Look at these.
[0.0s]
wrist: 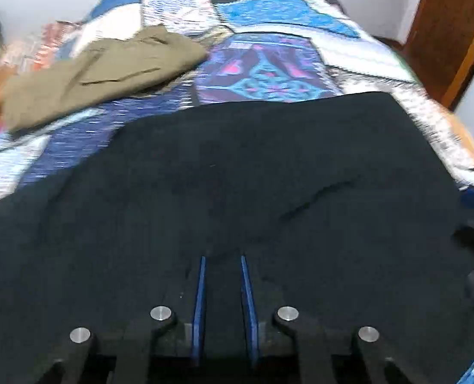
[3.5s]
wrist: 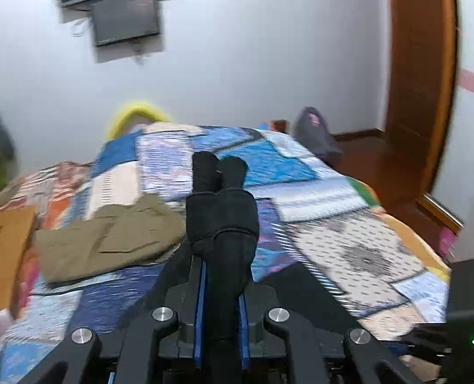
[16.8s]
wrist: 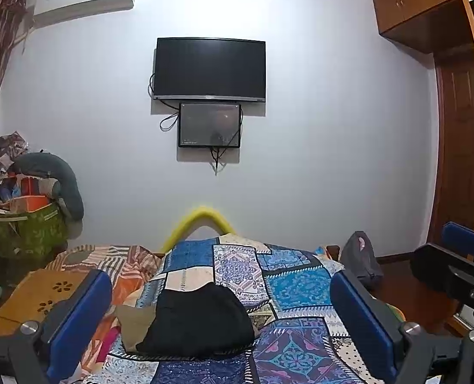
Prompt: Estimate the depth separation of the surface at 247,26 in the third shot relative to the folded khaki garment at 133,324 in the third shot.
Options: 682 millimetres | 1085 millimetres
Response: 1085 millimetres

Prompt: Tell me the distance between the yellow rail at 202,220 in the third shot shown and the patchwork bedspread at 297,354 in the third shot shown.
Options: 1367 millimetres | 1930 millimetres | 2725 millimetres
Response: 1367 millimetres

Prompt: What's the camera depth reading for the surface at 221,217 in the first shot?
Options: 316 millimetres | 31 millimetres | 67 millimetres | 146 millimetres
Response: 146 millimetres

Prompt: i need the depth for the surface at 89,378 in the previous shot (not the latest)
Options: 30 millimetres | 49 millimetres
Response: 49 millimetres

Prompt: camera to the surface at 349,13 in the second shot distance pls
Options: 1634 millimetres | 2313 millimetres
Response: 1634 millimetres

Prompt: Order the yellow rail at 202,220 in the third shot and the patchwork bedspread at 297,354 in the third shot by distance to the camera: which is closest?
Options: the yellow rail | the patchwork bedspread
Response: the patchwork bedspread

